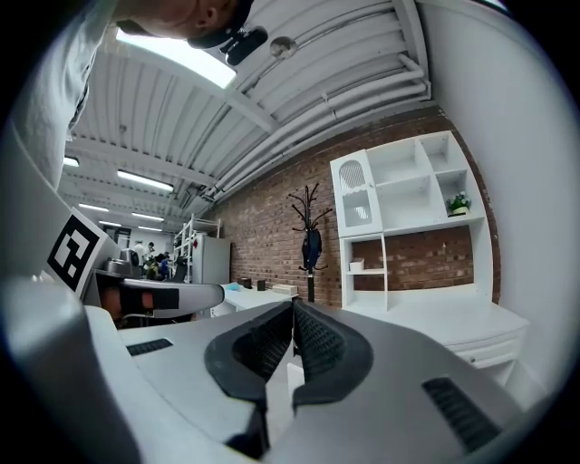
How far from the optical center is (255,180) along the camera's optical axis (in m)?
2.332

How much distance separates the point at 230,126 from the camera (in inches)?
62.09

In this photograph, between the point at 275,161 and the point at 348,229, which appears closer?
the point at 348,229

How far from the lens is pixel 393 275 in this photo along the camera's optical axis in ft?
3.114

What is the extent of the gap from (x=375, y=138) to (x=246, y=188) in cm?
223.5

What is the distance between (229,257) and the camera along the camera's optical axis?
7.777 ft

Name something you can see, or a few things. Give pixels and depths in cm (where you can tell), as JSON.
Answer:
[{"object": "white ribbed ceiling", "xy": [318, 99]}, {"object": "black coat stand", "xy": [307, 219], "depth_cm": 114.2}]

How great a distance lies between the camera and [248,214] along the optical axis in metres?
2.282

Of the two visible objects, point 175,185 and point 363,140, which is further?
point 175,185

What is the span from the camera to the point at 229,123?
5.017ft

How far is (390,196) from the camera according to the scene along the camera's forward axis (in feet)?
3.188

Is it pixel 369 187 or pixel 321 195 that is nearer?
pixel 369 187

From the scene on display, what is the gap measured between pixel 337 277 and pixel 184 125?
9.405ft

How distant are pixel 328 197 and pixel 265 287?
132.6 cm

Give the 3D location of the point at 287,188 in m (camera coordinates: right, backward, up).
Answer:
(-0.080, -1.817, 0.628)

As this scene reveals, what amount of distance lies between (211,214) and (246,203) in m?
1.759

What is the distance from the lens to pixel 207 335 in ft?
0.163

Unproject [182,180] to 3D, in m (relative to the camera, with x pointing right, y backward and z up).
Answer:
(-2.706, -2.661, 1.291)
